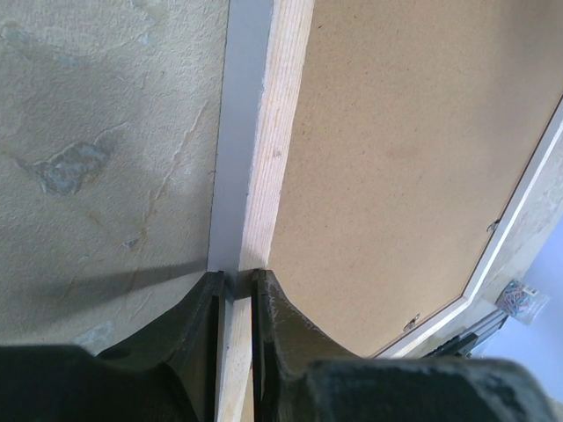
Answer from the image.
Going by depth from the camera, is the spot at <164, 73> the nearer one relative to the spot at <430, 342>? True or false? Answer: true
Which is nearer to the camera, would you say: the spot at <375, 99> or the spot at <355, 280>? Answer: the spot at <375, 99>
Is the distance from the camera to the spot at <182, 314> greater than the distance to the spot at <494, 104>? True or false? Answer: false
How far from the spot at <182, 314> is the spot at <537, 90>? Answer: 0.33 m
Please verify whether the lens is less than 0.6 m from the spot at <537, 90>. True or false? Answer: true
how far is it the spot at <355, 280> to the spot at <375, 99> Answer: 0.11 m
